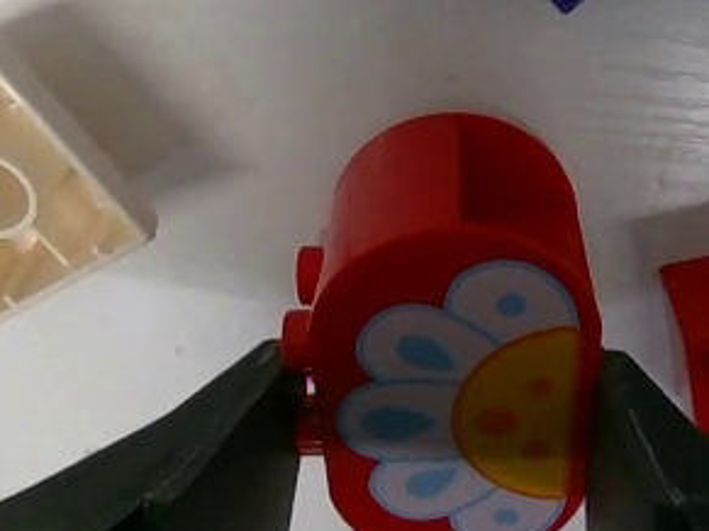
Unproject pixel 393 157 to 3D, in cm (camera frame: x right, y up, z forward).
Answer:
(0.6, 1.5, 13.4)

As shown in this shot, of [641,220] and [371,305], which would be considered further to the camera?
[641,220]

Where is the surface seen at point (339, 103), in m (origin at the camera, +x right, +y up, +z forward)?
(-0.002, 0.024, 0.142)

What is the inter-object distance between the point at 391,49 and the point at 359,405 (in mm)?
50

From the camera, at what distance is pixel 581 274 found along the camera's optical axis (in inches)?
4.63

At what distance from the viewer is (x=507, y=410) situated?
12.7cm

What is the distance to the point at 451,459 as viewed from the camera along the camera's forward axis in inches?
5.20

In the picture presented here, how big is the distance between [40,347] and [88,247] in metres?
0.05

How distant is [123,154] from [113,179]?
0.02 m

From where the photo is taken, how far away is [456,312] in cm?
12.0

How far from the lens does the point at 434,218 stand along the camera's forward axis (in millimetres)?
116

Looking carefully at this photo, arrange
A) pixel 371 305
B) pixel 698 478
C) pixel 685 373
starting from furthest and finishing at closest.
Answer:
pixel 685 373 → pixel 371 305 → pixel 698 478

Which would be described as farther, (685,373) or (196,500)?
(685,373)

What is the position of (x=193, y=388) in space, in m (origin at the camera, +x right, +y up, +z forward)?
(-0.028, -0.022, 0.176)

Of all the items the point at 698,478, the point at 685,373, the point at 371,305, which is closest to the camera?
the point at 698,478

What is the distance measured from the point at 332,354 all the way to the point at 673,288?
0.06 m

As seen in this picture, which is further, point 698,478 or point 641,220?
point 641,220

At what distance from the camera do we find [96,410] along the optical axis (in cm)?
18.0

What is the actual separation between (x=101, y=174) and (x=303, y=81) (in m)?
0.03

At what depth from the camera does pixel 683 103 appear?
0.14m

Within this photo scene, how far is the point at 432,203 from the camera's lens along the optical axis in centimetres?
11.9

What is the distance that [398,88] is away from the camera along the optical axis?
5.49 inches
